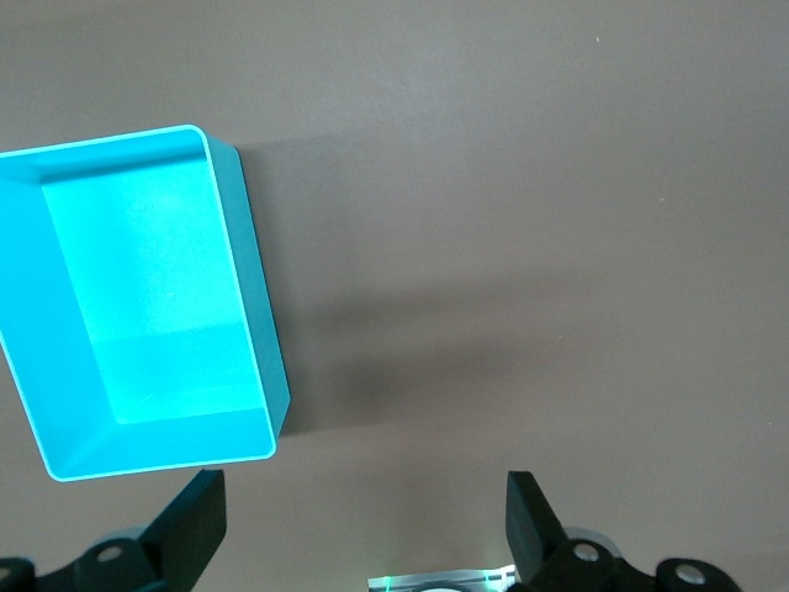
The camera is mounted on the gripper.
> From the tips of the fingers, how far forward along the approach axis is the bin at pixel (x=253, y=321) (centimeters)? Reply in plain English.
In the gripper's forward direction, the gap from the tips to the bin at pixel (x=253, y=321) measures 29.8 centimeters.
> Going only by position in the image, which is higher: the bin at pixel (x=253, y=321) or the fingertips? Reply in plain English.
The bin at pixel (x=253, y=321) is higher in the image.
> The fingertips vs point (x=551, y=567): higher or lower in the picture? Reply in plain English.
In the picture, the fingertips appear higher than point (x=551, y=567).
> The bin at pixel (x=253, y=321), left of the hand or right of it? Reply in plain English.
The bin at pixel (x=253, y=321) lies to the gripper's left.
